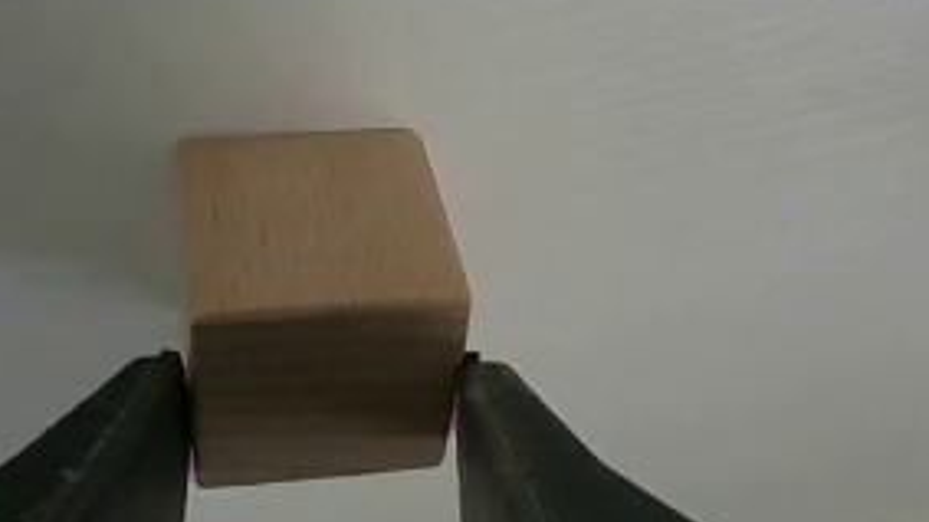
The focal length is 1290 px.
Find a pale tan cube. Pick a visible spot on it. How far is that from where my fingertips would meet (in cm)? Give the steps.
Where the fingertips would meet: at (315, 382), depth ~ 14.9 cm
Pale tan cube: at (323, 280), depth ~ 13.5 cm
Forward = object depth - fingertip depth = 13.5 - 14.9 = -1.4 cm
Right of the fingertips ~ 0.1 cm
Down from the fingertips ~ -1.2 cm
Straight-line distance = sqrt(forward**2 + right**2 + down**2) = sqrt((-1.4)**2 + 0.1**2 + (-1.2)**2) = 1.8 cm
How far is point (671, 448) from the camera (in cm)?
21.2
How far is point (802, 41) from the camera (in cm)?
15.8
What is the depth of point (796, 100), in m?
0.16
